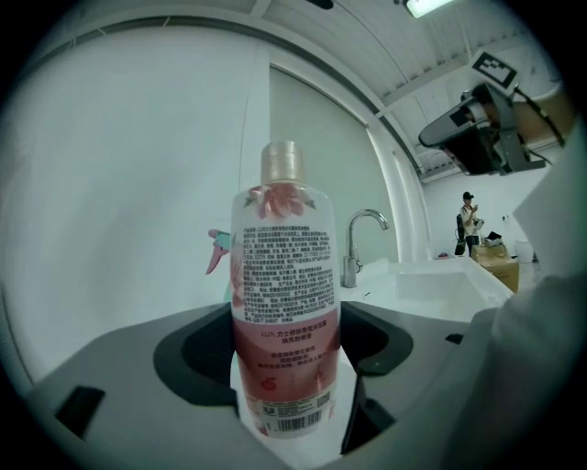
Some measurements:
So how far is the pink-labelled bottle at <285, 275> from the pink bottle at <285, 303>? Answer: 0.5 inches
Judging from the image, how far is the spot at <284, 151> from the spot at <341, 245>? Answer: 29.9 inches
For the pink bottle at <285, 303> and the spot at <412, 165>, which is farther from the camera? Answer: the spot at <412, 165>
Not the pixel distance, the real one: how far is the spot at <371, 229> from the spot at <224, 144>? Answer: 41.9 inches
